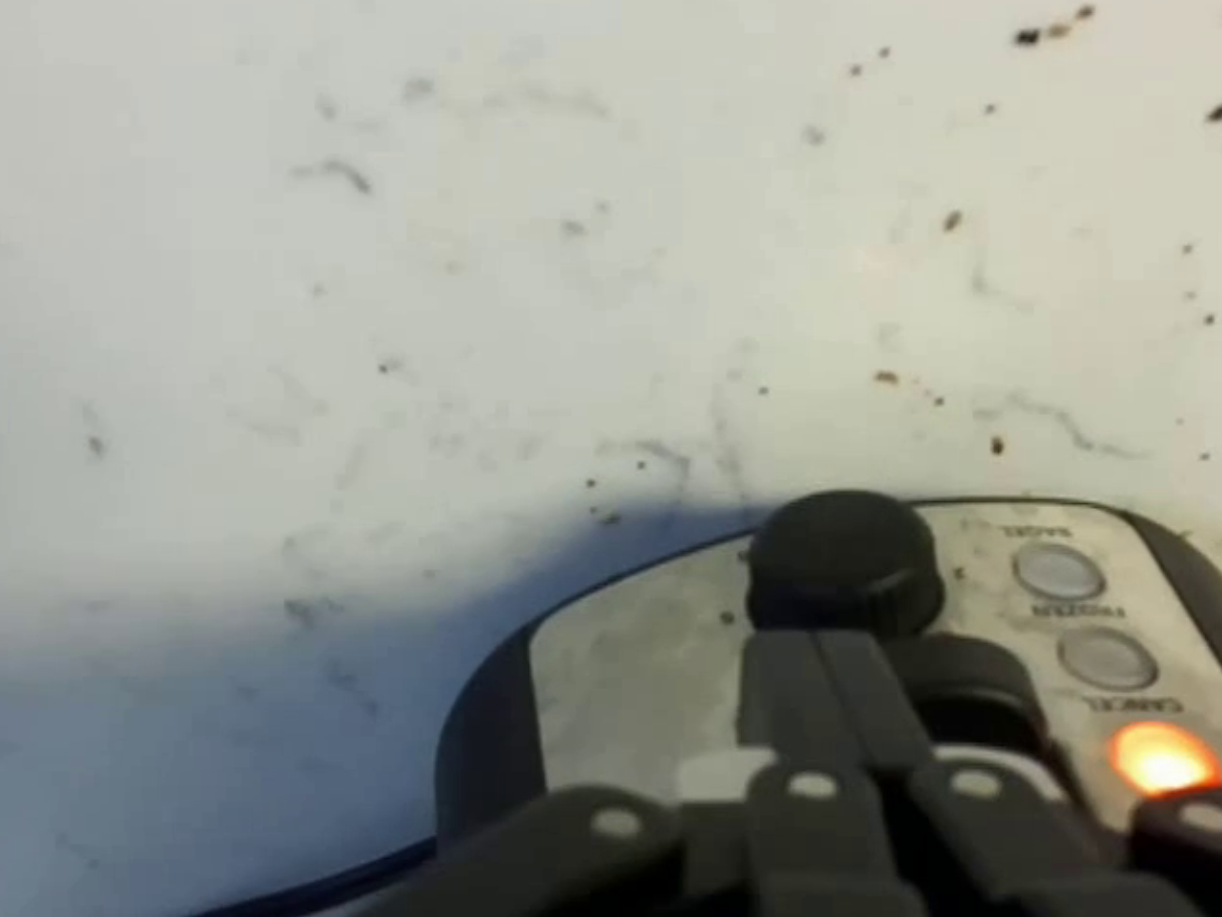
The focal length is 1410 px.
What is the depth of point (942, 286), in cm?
22.6
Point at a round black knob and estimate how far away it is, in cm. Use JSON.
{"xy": [846, 557], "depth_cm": 19.8}
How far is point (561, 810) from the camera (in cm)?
12.1
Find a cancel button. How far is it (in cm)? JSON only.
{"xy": [1163, 758], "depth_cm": 18.0}
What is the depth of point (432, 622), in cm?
26.0
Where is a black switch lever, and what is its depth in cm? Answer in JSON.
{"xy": [979, 685], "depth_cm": 18.7}
